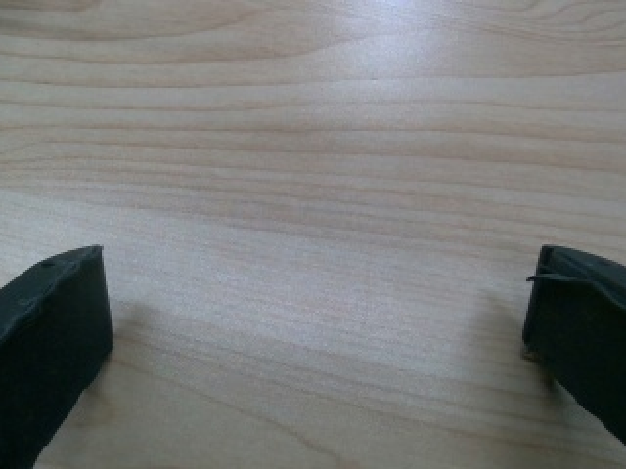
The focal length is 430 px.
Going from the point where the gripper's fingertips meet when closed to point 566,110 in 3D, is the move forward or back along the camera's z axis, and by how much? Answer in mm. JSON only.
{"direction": "forward", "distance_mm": 22}

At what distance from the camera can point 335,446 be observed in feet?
0.290

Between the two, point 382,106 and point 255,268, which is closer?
point 255,268

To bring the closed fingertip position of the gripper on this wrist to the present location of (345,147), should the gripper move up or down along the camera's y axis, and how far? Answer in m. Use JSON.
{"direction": "up", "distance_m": 0.031}

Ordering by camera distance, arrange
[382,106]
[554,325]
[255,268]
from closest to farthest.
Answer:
[554,325] < [255,268] < [382,106]

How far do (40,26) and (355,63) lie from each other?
0.109 m

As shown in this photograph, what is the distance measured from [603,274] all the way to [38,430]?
0.094 meters

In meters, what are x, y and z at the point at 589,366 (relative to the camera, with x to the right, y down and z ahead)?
(0.047, 0.022, 0.075)

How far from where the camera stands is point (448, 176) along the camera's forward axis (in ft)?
0.397

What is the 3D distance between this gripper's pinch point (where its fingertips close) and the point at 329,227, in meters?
0.009

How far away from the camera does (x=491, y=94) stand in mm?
136

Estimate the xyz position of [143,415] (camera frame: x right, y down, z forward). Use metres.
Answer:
(-0.036, 0.039, 0.088)

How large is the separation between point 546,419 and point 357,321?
4.4 cm

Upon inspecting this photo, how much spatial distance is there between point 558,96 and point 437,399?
4.03 inches

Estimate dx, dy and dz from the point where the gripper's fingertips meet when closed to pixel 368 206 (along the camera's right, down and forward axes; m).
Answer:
(0.014, -0.014, 0.002)

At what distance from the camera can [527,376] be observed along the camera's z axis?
0.098 meters

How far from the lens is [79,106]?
12.4cm

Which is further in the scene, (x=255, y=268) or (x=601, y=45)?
(x=601, y=45)

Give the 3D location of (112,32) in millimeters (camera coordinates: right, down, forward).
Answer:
(-68, -69, 139)

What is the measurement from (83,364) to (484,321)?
86 mm

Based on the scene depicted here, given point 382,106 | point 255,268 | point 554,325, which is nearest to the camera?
point 554,325

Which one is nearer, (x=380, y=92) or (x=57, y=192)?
(x=57, y=192)

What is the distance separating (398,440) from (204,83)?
0.112 meters

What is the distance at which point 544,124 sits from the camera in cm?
13.2

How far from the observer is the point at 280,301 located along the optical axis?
101mm

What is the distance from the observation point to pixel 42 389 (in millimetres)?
61

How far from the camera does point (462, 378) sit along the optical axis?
97 millimetres
